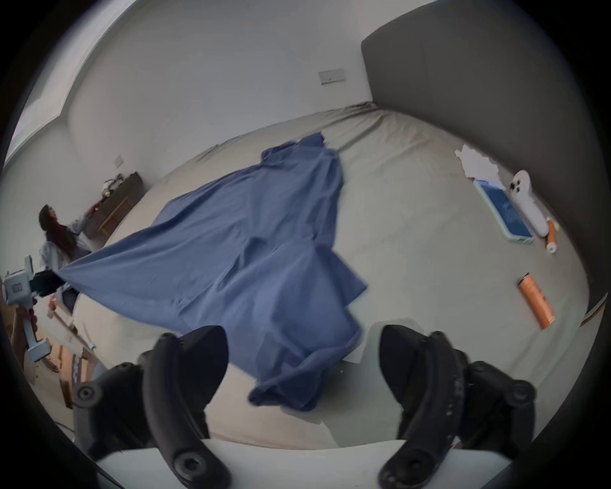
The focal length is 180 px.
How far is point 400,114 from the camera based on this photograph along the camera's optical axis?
0.643 metres

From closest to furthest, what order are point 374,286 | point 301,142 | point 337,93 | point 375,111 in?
1. point 374,286
2. point 301,142
3. point 375,111
4. point 337,93

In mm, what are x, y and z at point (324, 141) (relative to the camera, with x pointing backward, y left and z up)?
(-524, -62, 338)

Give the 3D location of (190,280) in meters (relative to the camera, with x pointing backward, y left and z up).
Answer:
(-0.250, 0.185, -0.057)

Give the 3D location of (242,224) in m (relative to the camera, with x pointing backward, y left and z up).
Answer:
(-0.308, 0.112, 0.036)

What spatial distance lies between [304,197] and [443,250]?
0.766ft

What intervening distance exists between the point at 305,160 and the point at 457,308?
40.9cm

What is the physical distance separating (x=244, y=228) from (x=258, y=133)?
982 millimetres

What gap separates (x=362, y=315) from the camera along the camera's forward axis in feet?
0.522

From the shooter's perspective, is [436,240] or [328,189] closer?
[436,240]

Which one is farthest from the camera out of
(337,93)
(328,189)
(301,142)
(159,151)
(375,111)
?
(159,151)

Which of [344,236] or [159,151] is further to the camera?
[159,151]

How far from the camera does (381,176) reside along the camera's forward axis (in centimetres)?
30.4

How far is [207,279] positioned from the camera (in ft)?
0.815

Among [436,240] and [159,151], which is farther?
[159,151]

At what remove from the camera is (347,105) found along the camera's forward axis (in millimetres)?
1020

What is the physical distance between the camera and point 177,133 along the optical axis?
106.2 centimetres

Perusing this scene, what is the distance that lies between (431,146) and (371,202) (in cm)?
31.2

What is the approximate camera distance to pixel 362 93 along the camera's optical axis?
93.7 cm

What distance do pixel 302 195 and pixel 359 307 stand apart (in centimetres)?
22.0

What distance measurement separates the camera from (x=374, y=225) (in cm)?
23.0

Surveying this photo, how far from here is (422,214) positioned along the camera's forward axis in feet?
0.712

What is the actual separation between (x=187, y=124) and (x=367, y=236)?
161.1 centimetres
